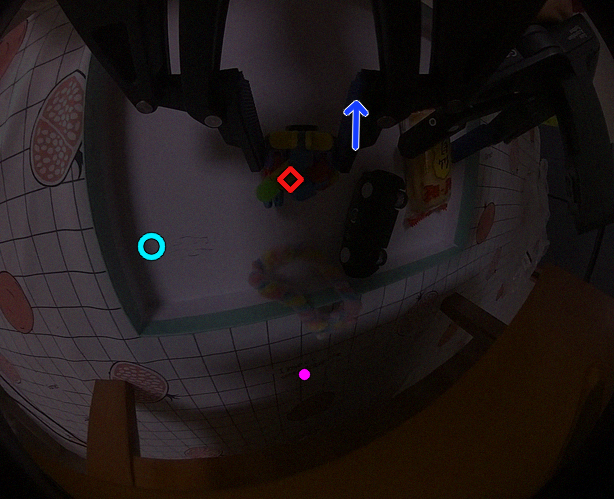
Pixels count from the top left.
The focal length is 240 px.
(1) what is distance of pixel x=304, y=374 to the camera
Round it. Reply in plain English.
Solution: Approximately 21cm.
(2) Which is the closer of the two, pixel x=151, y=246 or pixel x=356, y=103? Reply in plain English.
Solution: The closer one is pixel x=356, y=103.
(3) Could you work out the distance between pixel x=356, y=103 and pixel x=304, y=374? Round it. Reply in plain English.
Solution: Just about 24cm.
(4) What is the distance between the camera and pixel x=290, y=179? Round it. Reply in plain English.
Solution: Depth: 10cm.
